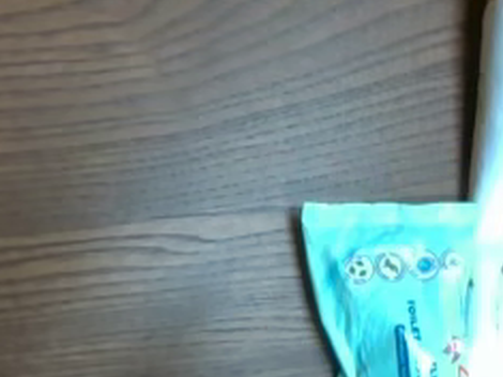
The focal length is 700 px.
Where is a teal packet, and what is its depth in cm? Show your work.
Location: (392, 251)
Endpoints: (330, 341), (467, 337)
Apparent size = √((467 − 330)² + (341 − 337)²) = 137 px
True size ≈ 6.2 cm
Depth = focal length × true size / apparent size = 700 × 6.2 / 137 = 31.7 cm
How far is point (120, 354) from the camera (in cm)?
33.3
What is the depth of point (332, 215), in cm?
32.9
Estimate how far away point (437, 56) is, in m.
0.353
